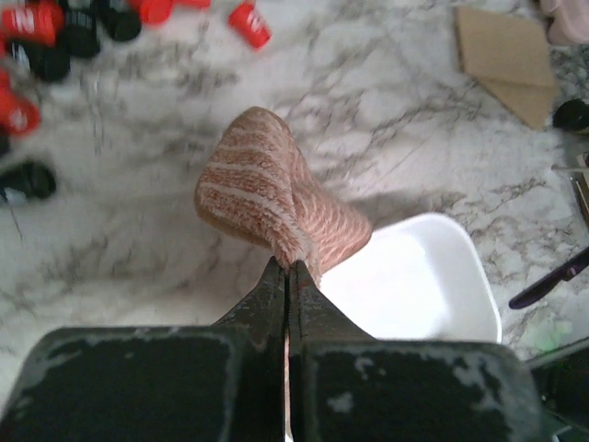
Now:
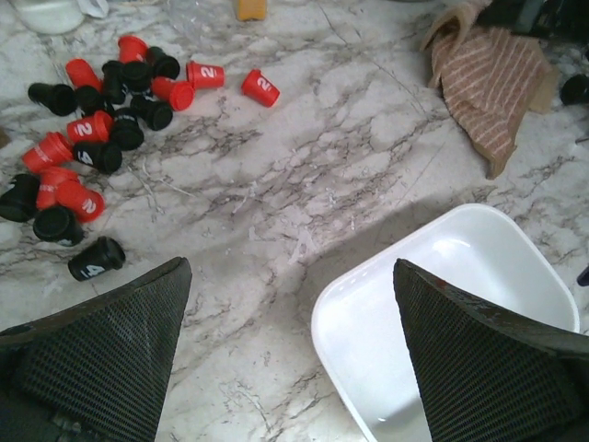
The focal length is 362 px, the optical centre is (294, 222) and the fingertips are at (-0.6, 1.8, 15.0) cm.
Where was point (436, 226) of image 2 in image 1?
[397, 229]
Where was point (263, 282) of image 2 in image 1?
[207, 245]
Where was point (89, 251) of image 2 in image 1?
[10, 176]
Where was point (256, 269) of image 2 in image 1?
[201, 230]
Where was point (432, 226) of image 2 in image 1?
[393, 228]
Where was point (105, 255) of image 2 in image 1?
[29, 183]
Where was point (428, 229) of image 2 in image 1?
[389, 231]
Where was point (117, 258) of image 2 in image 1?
[44, 188]
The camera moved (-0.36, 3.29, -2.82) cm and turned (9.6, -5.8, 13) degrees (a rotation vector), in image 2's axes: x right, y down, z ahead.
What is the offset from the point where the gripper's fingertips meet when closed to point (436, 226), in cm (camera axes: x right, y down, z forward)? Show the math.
Match in image 1: (397, 229)
Lens distortion: small
Corrected for the turn = (397, 229) rotated by (-9.6, 5.8, -13) degrees = (445, 262)
Disparity in y = 262 − 226 = 36 px
Pixels from centre = 262 − 222 = 40 px
Depth = (focal length × move down − pixels from centre × move ahead) ÷ disparity = (362 × 3.29 − 40 × (-2.82)) ÷ 36 = (1190.98 − (-112.8)) ÷ 36 = 1303.78 ÷ 36 = 36.2 cm
Right of the camera = (x − centre x) × depth ÷ focal length = (436 − 294) × 36.2 ÷ 362 = 14.2 cm
Down from the camera = (y − centre y) × depth ÷ focal length = (226 − 222) × 36.2 ÷ 362 = 0.4 cm
From the fingertips = (right, down, depth) − fingertips = (14.2, 0.4, 36.2) − (-0.6, 1.8, 15.0) = (14.8, -1.4, 21.2) cm
Would closing now pinch that exact spot? no
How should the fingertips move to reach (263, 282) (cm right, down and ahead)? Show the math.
Match in image 1: (207, 245)
Lens distortion: small
Corrected for the turn = (207, 245) rotated by (-9.6, 5.8, -13) degrees = (257, 321)
Disparity in y = 321 − 282 = 39 px
Pixels from centre = 321 − 222 = 99 px
Depth = (focal length × move down − pixels from centre × move ahead) ÷ disparity = (362 × 3.29 − 99 × (-2.82)) ÷ 39 = (1190.98 − (-279.18)) ÷ 39 = 1470.16 ÷ 39 = 37.7 cm
Right of the camera = (x − centre x) × depth ÷ focal length = (263 − 294) × 37.7 ÷ 362 = -3.2 cm
Down from the camera = (y − centre y) × depth ÷ focal length = (282 − 222) × 37.7 ÷ 362 = 6.2 cm
From the fingertips = (right, down, depth) − fingertips = (-3.2, 6.2, 37.7) − (-0.6, 1.8, 15.0) = (-2.6, 4.4, 22.7) cm
Would closing now pinch that exact spot? no
